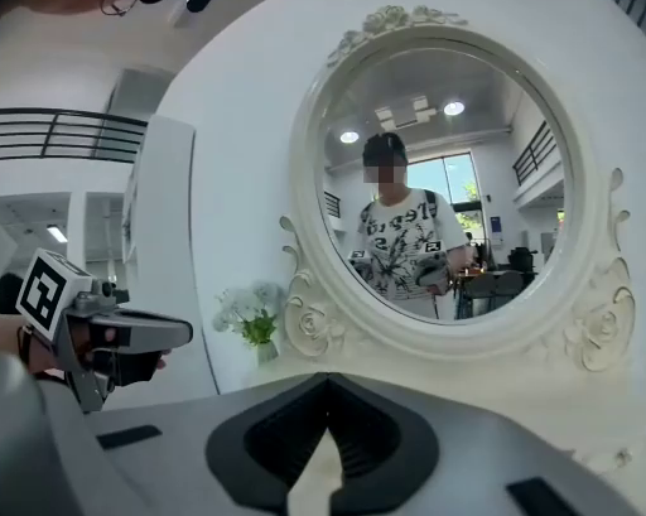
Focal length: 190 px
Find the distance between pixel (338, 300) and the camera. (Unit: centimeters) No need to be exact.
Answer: 33 centimeters
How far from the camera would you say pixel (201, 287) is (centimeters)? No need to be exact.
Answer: 77 centimeters
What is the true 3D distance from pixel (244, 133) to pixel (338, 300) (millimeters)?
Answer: 620 millimeters
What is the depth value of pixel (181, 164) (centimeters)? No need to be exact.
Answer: 77 centimeters
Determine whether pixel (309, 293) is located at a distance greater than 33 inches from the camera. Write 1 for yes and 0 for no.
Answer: 0
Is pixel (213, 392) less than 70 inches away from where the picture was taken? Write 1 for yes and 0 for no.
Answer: 1
